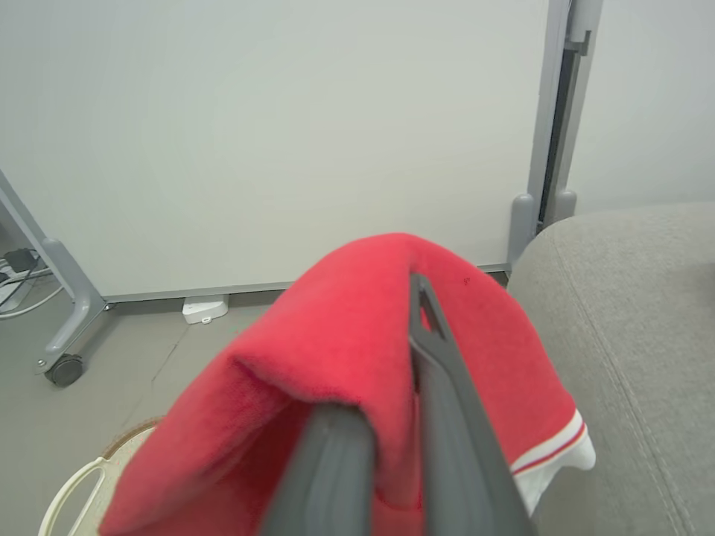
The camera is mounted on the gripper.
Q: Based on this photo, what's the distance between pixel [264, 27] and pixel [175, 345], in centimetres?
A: 64.8 cm
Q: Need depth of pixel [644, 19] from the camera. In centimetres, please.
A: 45.5 cm
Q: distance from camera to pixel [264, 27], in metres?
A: 0.524 m
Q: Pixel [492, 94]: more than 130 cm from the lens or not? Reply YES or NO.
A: NO
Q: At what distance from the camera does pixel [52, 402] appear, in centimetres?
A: 75.9 cm
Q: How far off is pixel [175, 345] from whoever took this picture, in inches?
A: 32.8 in
